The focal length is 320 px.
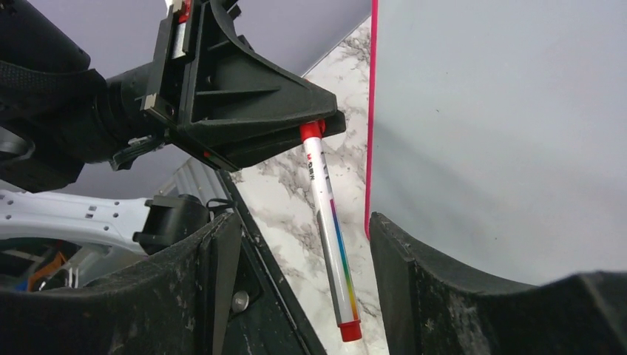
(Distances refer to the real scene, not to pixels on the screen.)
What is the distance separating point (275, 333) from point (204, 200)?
306mm

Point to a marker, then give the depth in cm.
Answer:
(329, 229), 14.9 cm

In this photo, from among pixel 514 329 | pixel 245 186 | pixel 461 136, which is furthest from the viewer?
pixel 245 186

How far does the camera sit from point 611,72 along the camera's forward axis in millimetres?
167

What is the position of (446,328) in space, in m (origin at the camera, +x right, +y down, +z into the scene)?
(0.026, 0.030, 0.063)

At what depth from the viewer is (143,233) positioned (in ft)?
1.282

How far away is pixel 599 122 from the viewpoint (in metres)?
0.178

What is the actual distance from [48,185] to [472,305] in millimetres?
304

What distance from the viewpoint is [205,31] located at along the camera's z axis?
199 millimetres

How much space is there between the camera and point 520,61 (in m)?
0.196

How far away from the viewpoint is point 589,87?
0.176 meters

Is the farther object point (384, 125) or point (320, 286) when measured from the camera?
point (320, 286)

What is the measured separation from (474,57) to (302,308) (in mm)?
335

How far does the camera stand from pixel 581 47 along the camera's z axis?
17.2cm

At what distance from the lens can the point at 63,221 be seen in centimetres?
38.6

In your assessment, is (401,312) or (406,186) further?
(406,186)

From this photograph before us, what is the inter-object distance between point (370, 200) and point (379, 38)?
0.528 feet

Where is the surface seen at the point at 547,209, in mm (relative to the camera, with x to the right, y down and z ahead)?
(156, 20, 213)
